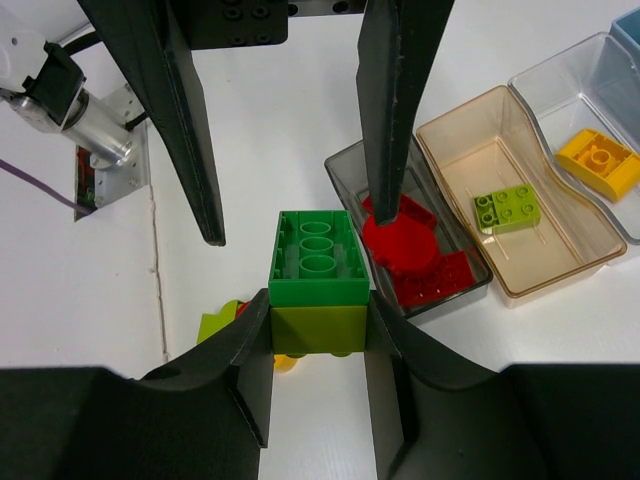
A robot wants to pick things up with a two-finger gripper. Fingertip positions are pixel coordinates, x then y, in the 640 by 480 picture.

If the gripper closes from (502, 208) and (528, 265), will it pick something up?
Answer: No

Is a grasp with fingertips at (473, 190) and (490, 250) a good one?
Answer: No

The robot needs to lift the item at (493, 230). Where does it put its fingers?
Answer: [[495, 187], [513, 243]]

